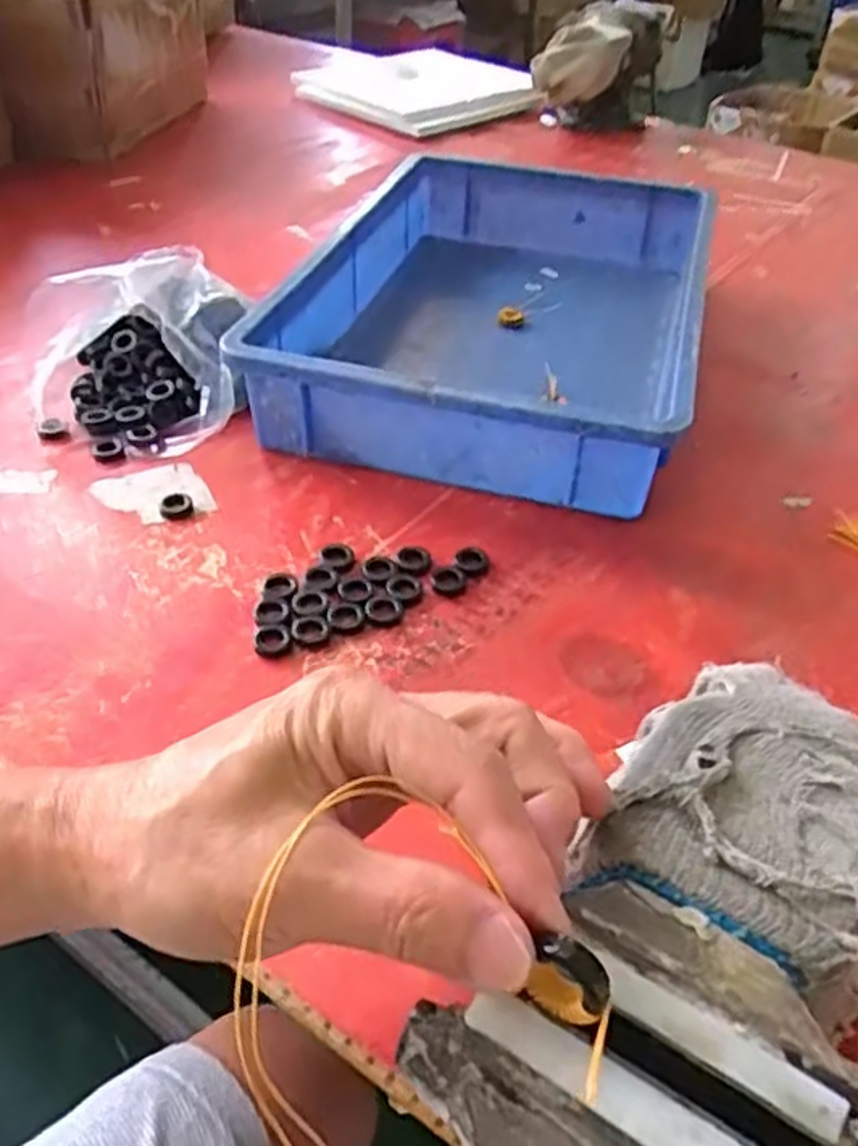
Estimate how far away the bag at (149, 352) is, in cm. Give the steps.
Edge pixels: (28, 309), (247, 309)
Actual size ≈ 14.9 cm
Apparent size = 247 - 28 = 219 px
Focal length ≈ 910 px
Depth = focal length * actual size / apparent size = 910 * 14.9 / 219 = 61.9 cm
